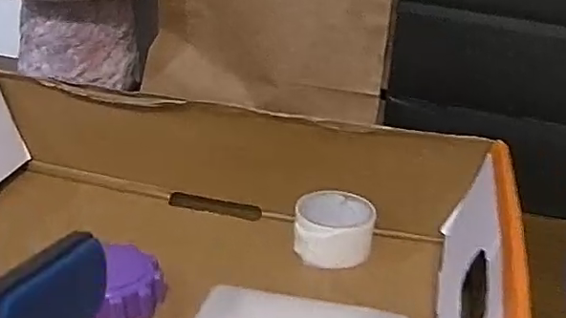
<question>A curtain is raised over the photo from its bottom edge. Which of the purple toothed cap at pixel x=134, y=276 or the white tape roll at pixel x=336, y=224 gets covered first?</question>
<answer>the purple toothed cap</answer>
<question>If a banner gradually covered the image from the top down, which of the purple toothed cap at pixel x=134, y=276 or the white tape roll would be hidden first?</question>
<answer>the white tape roll</answer>
<question>Should I advise someone starting from the purple toothed cap at pixel x=134, y=276 to search to the right in the image for the white tape roll?</question>
<answer>yes</answer>
<question>Is the x-value of the white tape roll larger than that of the purple toothed cap at pixel x=134, y=276 in the image?</question>
<answer>yes</answer>
